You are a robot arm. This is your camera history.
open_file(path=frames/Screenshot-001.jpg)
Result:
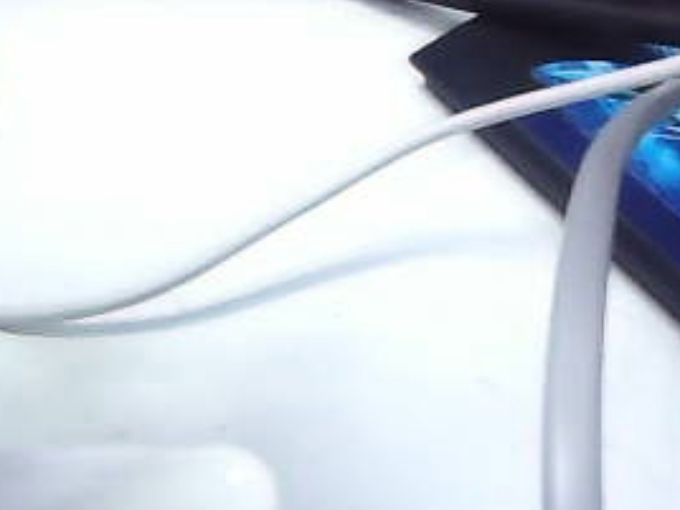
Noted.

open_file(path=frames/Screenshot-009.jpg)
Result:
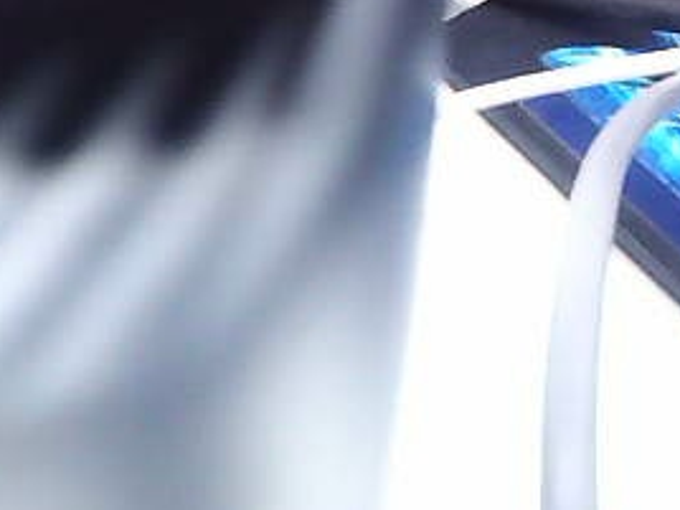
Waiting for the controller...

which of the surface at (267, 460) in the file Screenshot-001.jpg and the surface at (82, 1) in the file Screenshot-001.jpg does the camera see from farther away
I'd go with the surface at (82, 1) in the file Screenshot-001.jpg.
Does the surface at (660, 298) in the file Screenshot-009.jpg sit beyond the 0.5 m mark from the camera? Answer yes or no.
no
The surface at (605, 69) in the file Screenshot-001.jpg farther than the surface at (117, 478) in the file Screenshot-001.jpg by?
Depth difference is 0.177 m.
